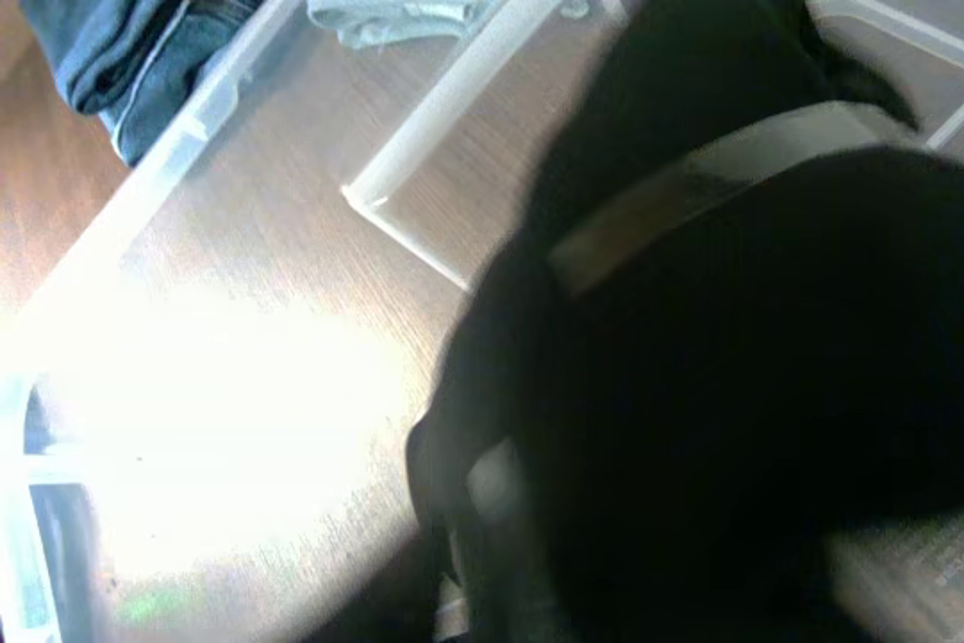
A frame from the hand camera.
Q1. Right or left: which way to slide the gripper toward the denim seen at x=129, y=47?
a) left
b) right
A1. a)

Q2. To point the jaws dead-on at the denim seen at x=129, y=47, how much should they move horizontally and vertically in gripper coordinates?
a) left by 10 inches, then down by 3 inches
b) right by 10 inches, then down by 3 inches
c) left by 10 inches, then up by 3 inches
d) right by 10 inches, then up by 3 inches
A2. c)

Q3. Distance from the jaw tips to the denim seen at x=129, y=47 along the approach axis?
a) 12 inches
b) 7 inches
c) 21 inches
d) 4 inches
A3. a)

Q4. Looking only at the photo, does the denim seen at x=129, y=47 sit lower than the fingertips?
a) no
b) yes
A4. a)

